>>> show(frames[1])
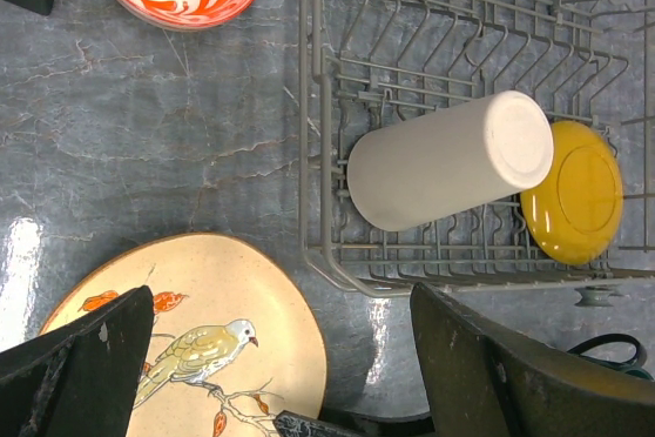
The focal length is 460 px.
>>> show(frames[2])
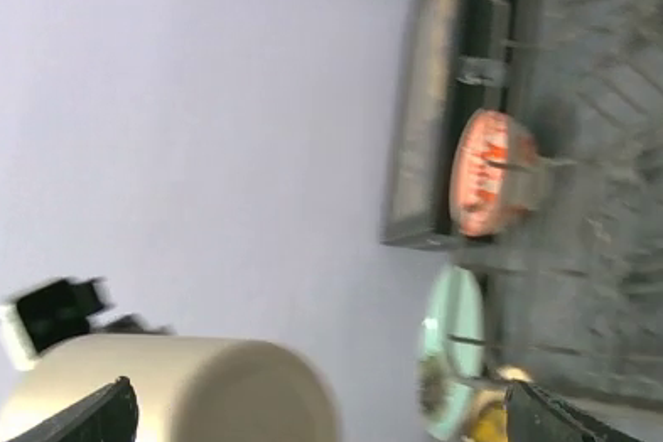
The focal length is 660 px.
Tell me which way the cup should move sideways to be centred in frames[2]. right
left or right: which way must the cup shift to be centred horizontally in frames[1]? left
